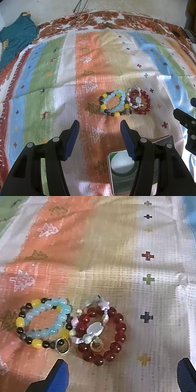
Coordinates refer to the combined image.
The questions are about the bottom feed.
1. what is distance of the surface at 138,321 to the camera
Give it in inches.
Approx. 10.1 inches.
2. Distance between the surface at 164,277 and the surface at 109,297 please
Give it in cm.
Approx. 8.2 centimeters.
